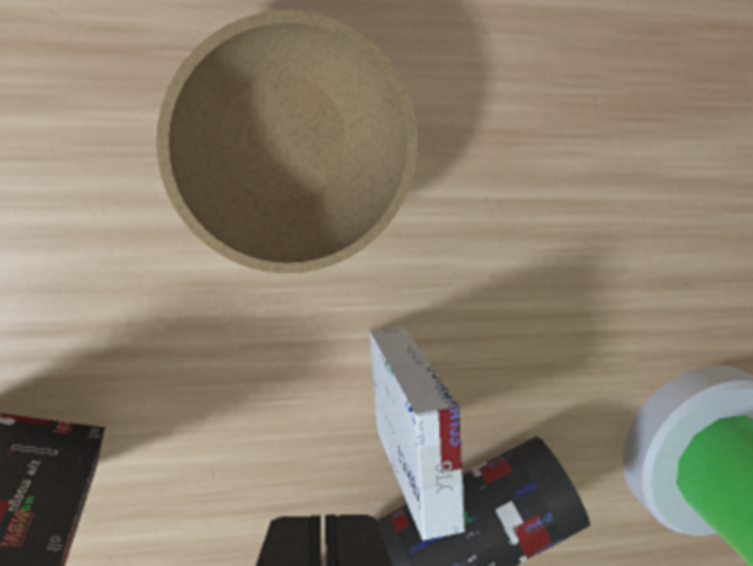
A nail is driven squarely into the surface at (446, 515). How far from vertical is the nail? 0°
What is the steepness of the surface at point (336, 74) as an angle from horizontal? 54°
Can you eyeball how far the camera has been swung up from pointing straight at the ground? 23°
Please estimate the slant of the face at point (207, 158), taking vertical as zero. 38°
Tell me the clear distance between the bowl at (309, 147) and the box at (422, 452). 48mm
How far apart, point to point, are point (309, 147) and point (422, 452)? 127mm
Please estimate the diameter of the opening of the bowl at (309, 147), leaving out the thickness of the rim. 86mm
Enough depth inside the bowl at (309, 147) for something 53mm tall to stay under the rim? nope
